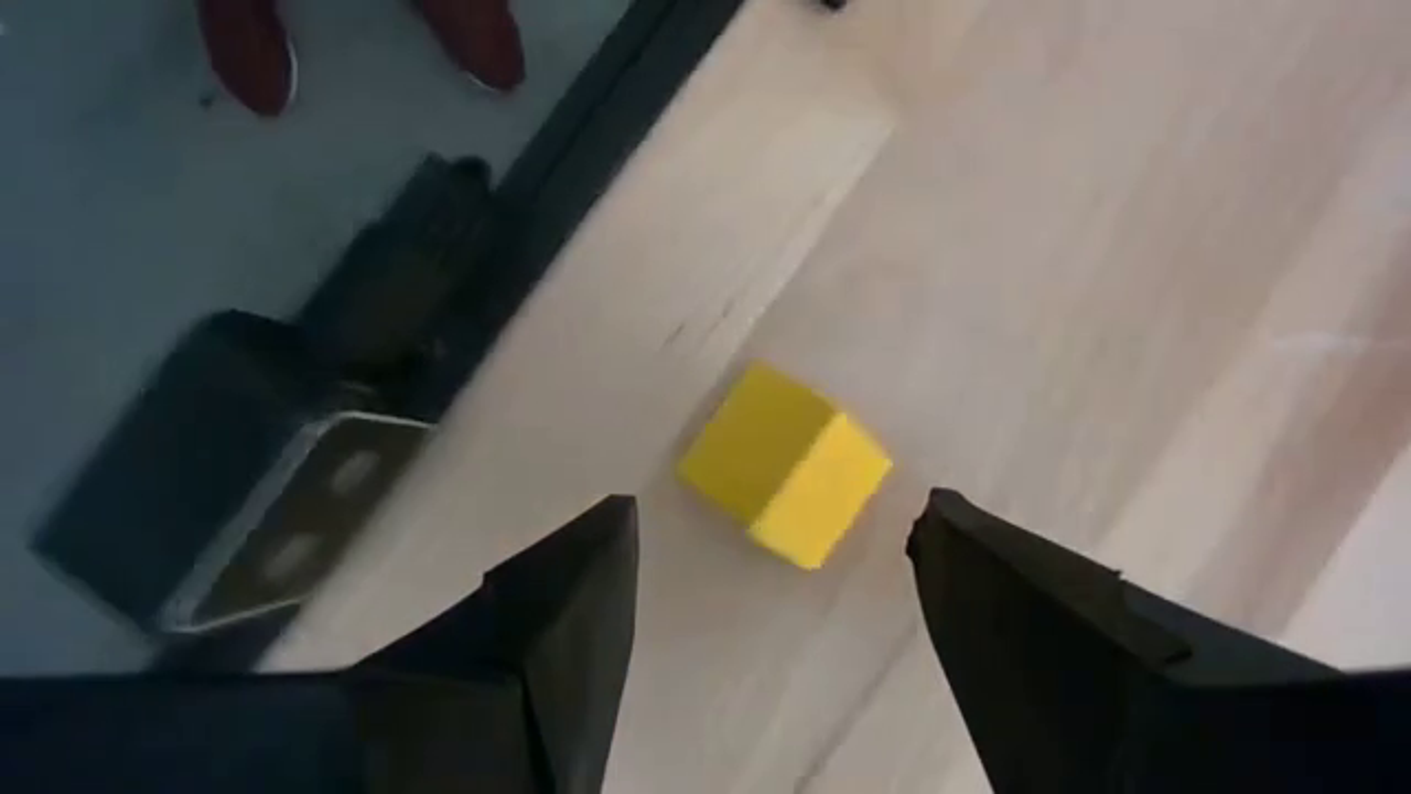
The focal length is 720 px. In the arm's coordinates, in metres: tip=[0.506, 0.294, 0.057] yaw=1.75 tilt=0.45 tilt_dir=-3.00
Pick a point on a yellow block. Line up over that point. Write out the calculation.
Yellow block: at (783, 466)
Spot straight below the gripper: (756, 508)
Gap right in the picture ≈ 0.006 m
Gap up in the picture ≈ 0.008 m
Picture right, in the arm's axes = (cos(yaw), sin(yaw)) = (cos(1.75), sin(1.75)) = (-0.178, 0.984)
Picture up, in the arm's axes = (-sin(yaw), cos(yaw)) = (-0.984, -0.178)
Move = gap right × picture right + gap up × picture up = 0.006 × (-0.178, 0.984) + 0.008 × (-0.984, -0.178) = (-0.009, 0.004) m
New position = tip + move = (0.506, 0.294) + (-0.009, 0.004) = (0.497, 0.298) m
Distance to move = √((-0.009)² + 0.004²) = 0.010 m
Lined up to begin with (within 0.02 m)? 0.010 < 0.02, so yes
